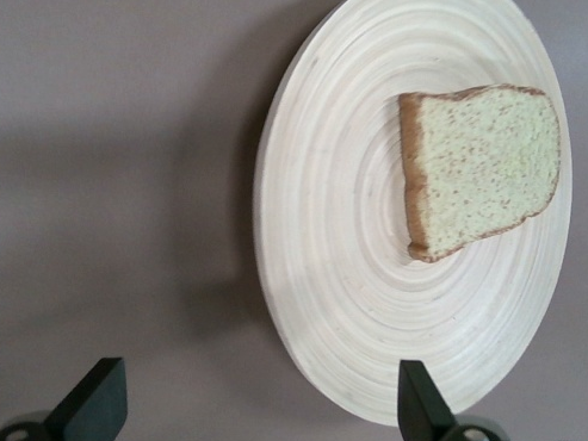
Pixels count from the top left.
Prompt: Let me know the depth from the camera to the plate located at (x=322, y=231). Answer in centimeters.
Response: Somewhere near 28.0cm.

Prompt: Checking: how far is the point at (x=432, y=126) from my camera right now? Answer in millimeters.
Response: About 310mm.

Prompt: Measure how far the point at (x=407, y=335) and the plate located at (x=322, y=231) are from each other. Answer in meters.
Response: It's about 0.111m.

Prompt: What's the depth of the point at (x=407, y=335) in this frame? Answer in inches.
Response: The depth is 13.0in.

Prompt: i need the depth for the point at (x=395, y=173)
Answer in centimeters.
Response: Its depth is about 32.0cm.

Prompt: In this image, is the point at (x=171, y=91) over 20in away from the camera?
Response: No

